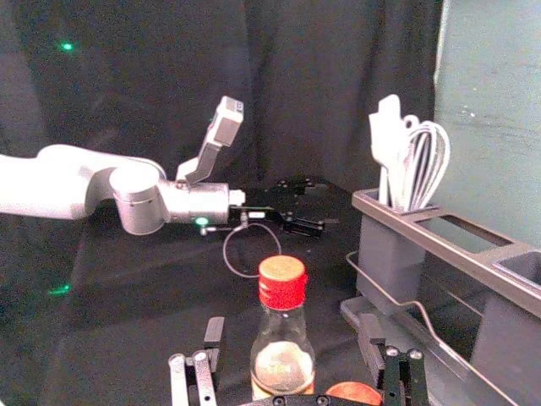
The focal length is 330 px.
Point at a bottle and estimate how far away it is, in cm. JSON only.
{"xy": [282, 359], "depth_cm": 22.0}
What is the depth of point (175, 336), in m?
0.39
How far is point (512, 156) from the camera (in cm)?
74.7
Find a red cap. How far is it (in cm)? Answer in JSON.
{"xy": [282, 274], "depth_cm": 20.4}
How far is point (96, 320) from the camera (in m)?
0.41
